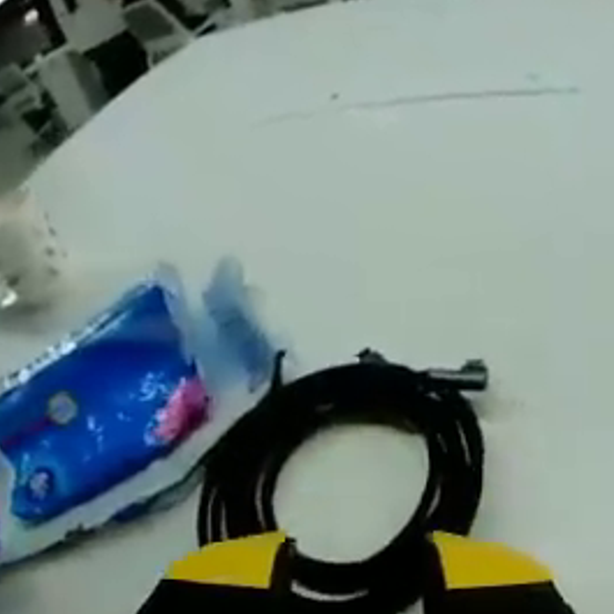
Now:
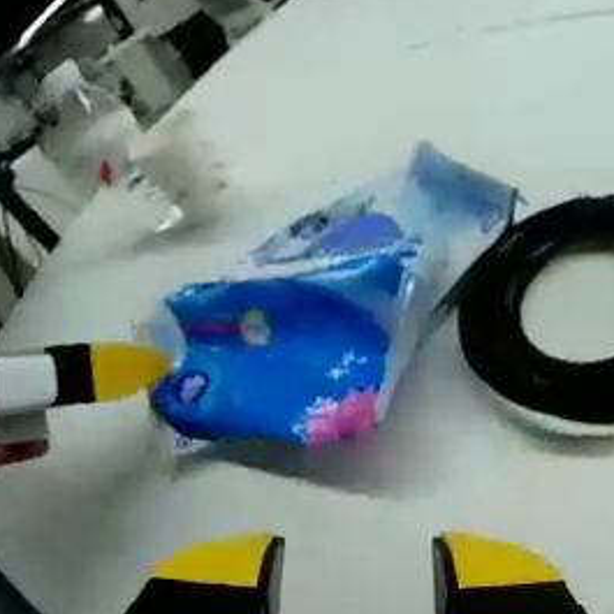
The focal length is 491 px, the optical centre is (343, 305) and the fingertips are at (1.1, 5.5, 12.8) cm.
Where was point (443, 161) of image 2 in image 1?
[235, 289]
